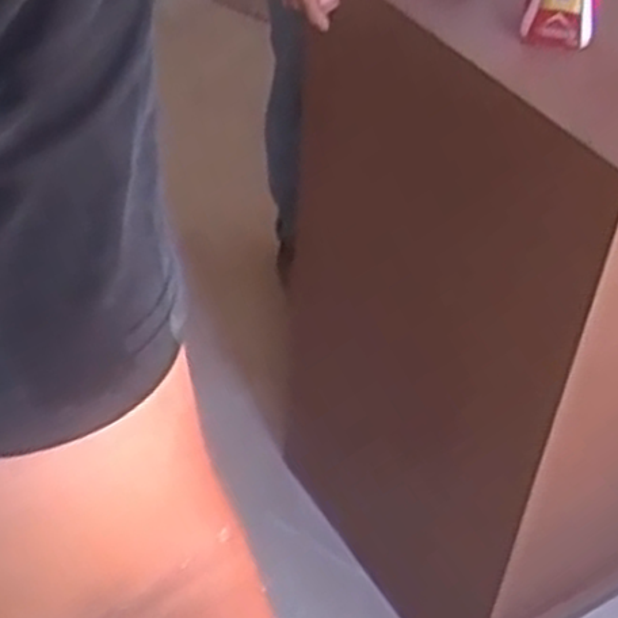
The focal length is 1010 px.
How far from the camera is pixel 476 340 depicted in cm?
116.7

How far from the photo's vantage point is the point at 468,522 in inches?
52.52

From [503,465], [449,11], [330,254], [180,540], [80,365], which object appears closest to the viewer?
[80,365]

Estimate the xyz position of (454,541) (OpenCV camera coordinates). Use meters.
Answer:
(0.200, 0.318, 1.370)

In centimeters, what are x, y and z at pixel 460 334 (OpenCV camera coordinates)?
(17.9, 3.0, 119.6)

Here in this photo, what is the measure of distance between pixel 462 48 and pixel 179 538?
85.3 centimetres

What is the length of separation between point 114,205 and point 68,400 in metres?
0.05

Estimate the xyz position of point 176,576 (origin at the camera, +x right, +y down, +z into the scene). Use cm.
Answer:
(-4.0, 8.2, 30.8)

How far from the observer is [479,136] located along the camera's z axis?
3.439 feet

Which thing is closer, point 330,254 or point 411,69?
point 411,69

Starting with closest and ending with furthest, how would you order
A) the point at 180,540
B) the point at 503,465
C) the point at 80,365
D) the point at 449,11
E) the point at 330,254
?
the point at 80,365 → the point at 180,540 → the point at 449,11 → the point at 503,465 → the point at 330,254

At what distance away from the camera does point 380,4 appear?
1164 mm

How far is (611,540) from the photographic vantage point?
1.82 metres

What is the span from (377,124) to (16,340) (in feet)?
3.26

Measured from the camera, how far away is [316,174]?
1.36 m

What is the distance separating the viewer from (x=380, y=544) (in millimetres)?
1549

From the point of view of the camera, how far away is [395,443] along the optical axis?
4.693ft

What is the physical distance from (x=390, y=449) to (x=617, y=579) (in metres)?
0.60

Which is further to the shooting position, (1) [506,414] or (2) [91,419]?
(1) [506,414]

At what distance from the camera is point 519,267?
1.05 meters

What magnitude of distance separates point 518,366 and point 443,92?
0.31m

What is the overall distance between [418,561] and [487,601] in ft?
0.51

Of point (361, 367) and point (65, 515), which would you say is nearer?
point (65, 515)
